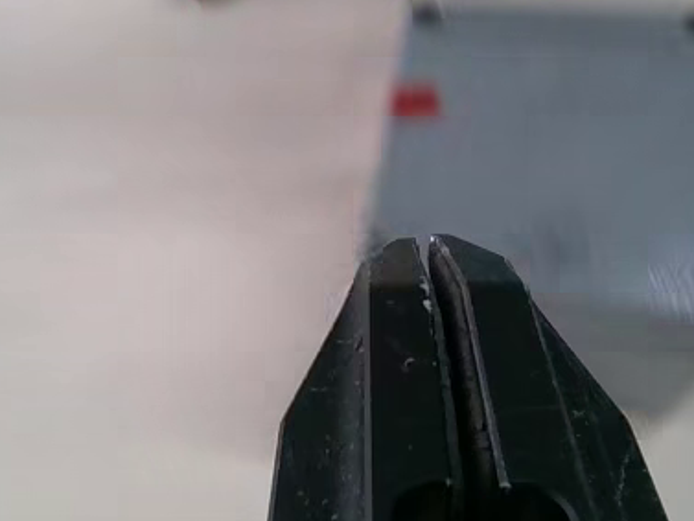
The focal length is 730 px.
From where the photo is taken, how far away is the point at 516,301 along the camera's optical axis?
0.074 metres

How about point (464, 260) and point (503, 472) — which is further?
point (464, 260)

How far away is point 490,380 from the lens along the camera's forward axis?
6.6cm

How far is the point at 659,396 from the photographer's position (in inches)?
6.31

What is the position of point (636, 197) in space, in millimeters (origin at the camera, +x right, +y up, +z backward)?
(57, 12, -141)

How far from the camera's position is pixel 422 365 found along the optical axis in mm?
68

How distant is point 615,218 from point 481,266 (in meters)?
0.070

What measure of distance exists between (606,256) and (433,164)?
39 millimetres

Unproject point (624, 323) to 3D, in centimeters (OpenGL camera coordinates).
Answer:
(5.3, -1.2, -13.7)

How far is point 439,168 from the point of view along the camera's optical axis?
14.9 cm

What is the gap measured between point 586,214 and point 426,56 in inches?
2.10

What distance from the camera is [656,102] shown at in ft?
0.493

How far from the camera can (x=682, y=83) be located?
0.152 metres

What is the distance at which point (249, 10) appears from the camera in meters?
0.257

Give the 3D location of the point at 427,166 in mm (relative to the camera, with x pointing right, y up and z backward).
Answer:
(17, 20, -150)

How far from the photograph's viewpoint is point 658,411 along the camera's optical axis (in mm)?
168

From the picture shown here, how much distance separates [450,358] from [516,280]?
1.2 cm
